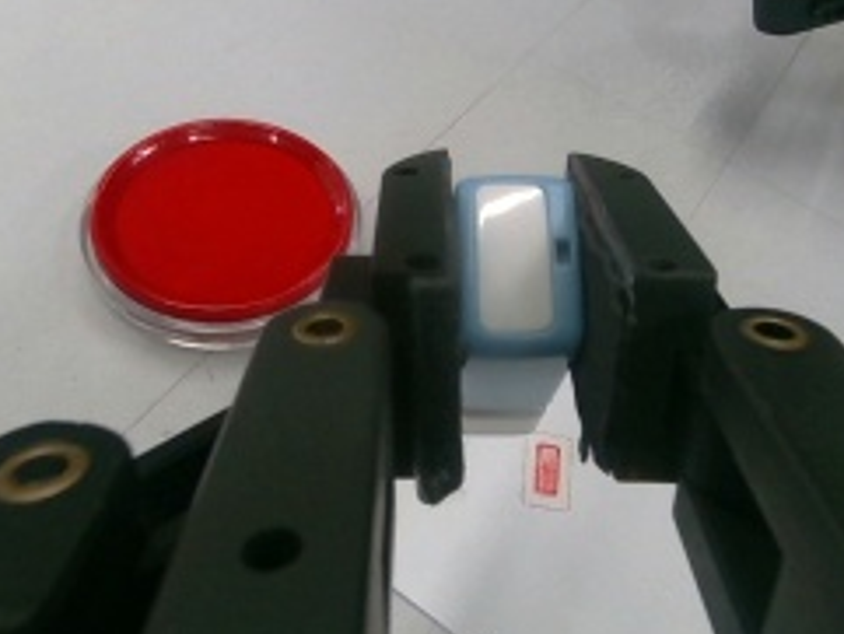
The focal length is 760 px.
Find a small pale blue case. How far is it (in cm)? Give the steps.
Pixel: (513, 211)
Edges: (514, 175), (524, 354)
Apparent size = √((524 − 514)² + (354 − 175)²) = 179 px
Real size ≈ 2.5 cm
Depth = focal length × real size / apparent size = 760 × 2.5 / 179 = 10.6 cm
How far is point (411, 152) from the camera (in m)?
0.271
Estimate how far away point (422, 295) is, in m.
0.085
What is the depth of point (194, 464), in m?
0.077
